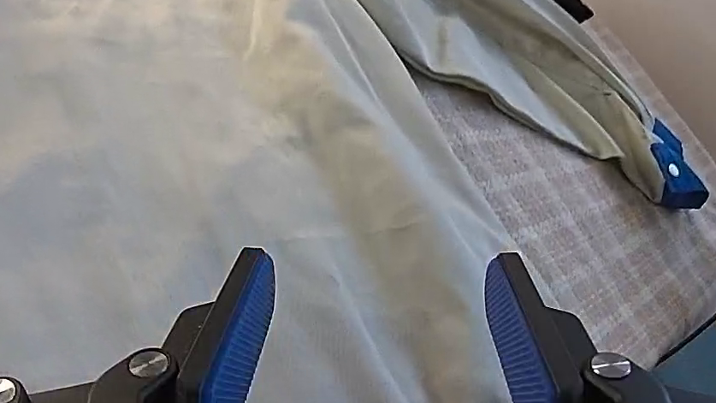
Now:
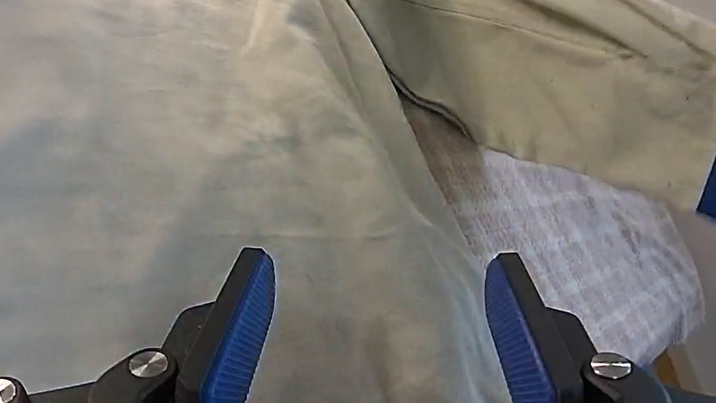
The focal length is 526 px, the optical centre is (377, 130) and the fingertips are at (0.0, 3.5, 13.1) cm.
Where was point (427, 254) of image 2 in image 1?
[456, 239]
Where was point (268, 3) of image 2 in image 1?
[265, 4]
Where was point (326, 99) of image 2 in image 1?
[334, 92]
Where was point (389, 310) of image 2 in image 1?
[421, 302]
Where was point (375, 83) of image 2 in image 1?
[385, 69]
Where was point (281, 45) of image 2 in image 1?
[283, 44]
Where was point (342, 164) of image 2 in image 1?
[358, 156]
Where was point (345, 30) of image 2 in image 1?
[348, 19]
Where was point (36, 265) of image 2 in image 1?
[55, 299]
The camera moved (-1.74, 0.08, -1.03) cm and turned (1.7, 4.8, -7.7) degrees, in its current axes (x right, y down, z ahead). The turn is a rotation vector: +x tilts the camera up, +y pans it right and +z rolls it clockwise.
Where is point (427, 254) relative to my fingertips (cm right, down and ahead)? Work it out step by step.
In image 1: (456, 239)
Lens distortion: small
Without the rotation = (456, 239) rotated by (-1.7, -4.8, 7.7) degrees = (396, 261)
Disparity in x = 396 − 427 = -31 px
Pixels from centre = 396 − 377 = 19 px
Depth = (focal length × move right − pixels from centre × move ahead) ÷ disparity = (526 × (-1.74) − 19 × (-1.03)) ÷ (-31) = (-915.24 − (-19.57)) ÷ (-31) = -895.67 ÷ (-31) = 28.9 cm
Right of the camera ≈ 2.8 cm
Down from the camera ≈ 7.0 cm
From the fingertips = (right, down, depth) − fingertips = (2.8, 7.0, 28.9) − (0.0, 3.5, 13.1) = (2.8, 3.5, 15.8) cm
Would closing now pinch that exact spot? no
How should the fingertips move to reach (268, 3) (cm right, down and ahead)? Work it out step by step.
In image 1: (265, 4)
Lens distortion: small
Without the rotation = (265, 4) rotated by (-1.7, -4.8, 7.7) degrees = (236, 1)
Disparity in x = 236 − 268 = -32 px
Pixels from centre = 236 − 377 = -141 px
Depth = (focal length × move right − pixels from centre × move ahead) ÷ disparity = (526 × (-1.74) − (-141) × (-1.03)) ÷ (-32) = (-915.24 − 145.23) ÷ (-32) = -1060.47 ÷ (-32) = 33.1 cm
Right of the camera ≈ -7.1 cm
Down from the camera ≈ -8.2 cm
From the fingertips = (right, down, depth) − fingertips = (-7.1, -8.2, 33.1) − (0.0, 3.5, 13.1) = (-7.1, -11.7, 20.0) cm
Would closing now pinch that exact spot? no
